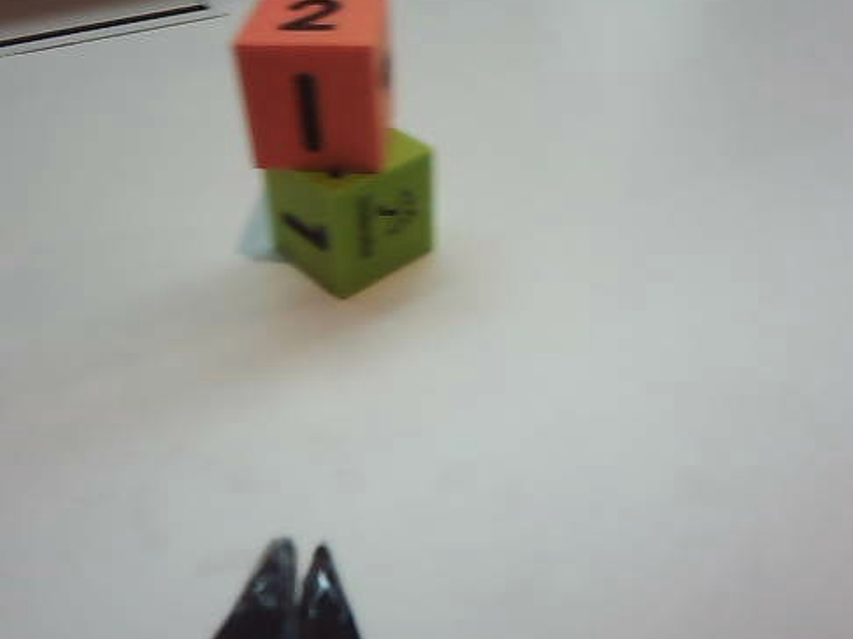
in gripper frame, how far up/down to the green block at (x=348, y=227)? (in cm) Move the gripper 5.9 cm down.
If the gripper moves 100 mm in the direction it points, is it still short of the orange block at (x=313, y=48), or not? Yes
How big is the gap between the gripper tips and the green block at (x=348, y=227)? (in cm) That's about 21.7 cm.
